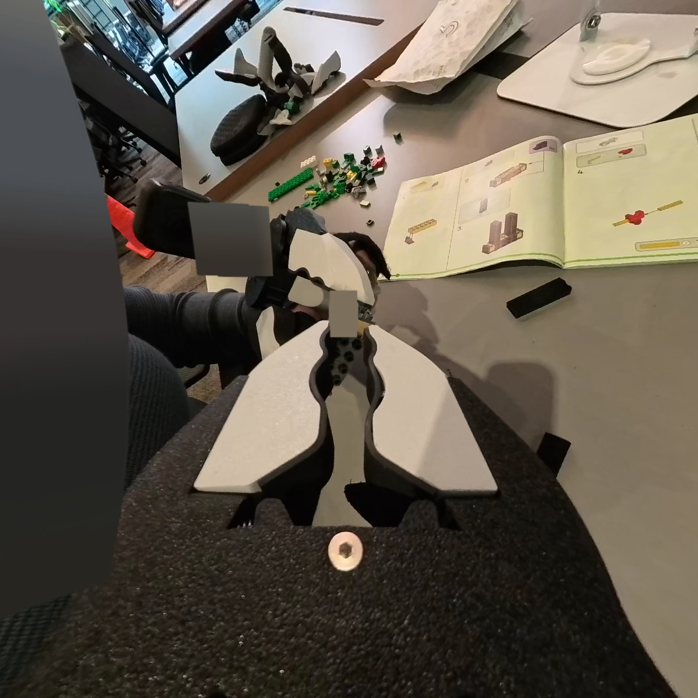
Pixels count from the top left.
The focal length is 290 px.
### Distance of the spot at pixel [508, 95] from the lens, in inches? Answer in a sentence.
The camera sees the spot at pixel [508, 95] at a depth of 16 inches.

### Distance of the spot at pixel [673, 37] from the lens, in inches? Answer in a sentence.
The camera sees the spot at pixel [673, 37] at a depth of 13 inches.

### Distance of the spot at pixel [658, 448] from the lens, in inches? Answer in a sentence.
The camera sees the spot at pixel [658, 448] at a depth of 8 inches.

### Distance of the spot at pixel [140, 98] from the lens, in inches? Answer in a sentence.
The camera sees the spot at pixel [140, 98] at a depth of 40 inches.

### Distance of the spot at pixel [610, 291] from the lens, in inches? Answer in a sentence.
The camera sees the spot at pixel [610, 291] at a depth of 10 inches.

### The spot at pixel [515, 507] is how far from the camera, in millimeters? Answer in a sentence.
In camera coordinates, the spot at pixel [515, 507] has a depth of 60 millimeters.

